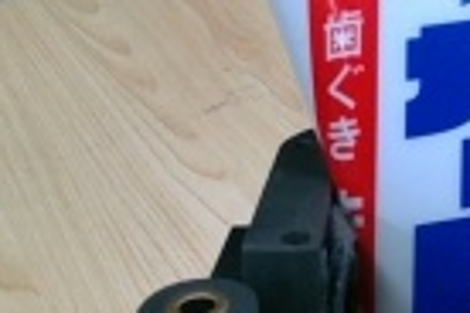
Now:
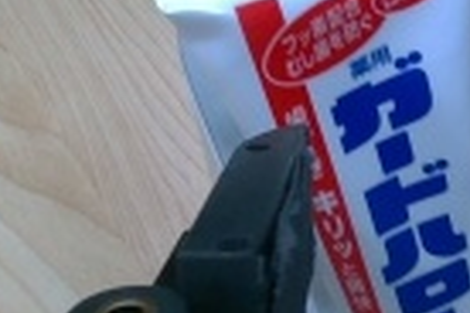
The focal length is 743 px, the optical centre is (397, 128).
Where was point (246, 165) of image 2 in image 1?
on the gripper
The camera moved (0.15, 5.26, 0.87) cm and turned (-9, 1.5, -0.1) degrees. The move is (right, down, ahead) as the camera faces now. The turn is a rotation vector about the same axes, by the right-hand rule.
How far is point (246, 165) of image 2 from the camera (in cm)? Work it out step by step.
Match in image 1: it moves with the camera, so can't triangulate
Depth ≈ 8.8 cm
